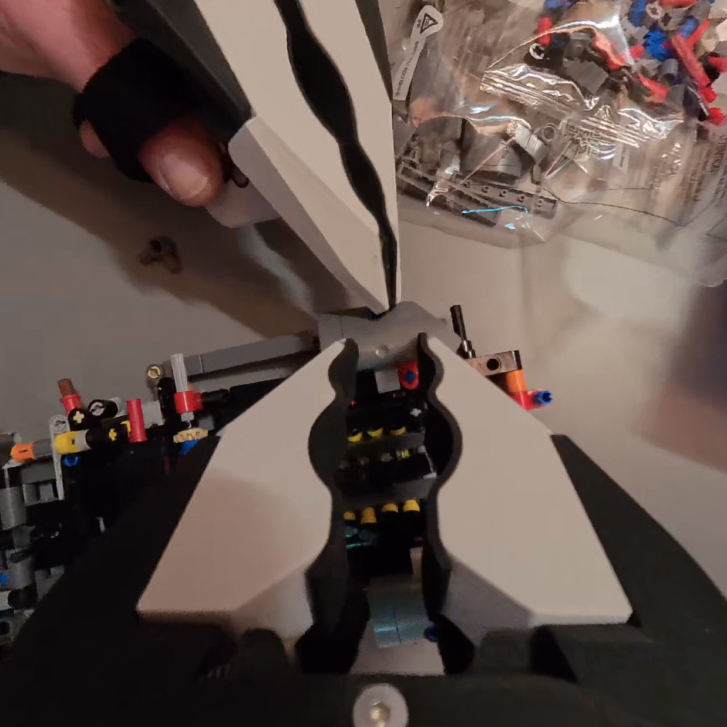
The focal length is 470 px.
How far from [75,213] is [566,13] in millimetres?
229

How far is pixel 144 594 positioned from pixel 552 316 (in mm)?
187

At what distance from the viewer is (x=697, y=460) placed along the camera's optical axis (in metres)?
0.193

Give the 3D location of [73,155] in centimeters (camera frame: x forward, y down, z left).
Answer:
(23.0, -9.4, 13.2)

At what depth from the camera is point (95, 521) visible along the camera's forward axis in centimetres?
17.2

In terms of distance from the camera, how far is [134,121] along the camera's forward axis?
0.141 meters

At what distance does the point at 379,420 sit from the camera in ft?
0.543

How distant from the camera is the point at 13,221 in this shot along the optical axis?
0.229 m

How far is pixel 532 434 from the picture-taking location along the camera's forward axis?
92 millimetres

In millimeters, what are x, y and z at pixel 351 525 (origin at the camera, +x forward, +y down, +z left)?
(164, 58, 4)

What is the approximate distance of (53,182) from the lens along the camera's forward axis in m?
0.229

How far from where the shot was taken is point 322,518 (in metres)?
0.076

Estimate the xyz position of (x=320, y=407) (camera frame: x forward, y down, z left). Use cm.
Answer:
(10.1, 1.0, 0.9)

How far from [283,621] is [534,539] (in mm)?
39

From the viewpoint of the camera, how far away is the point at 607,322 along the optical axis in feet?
0.663

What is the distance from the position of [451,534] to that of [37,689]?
55 mm

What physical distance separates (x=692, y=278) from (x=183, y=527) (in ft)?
0.727
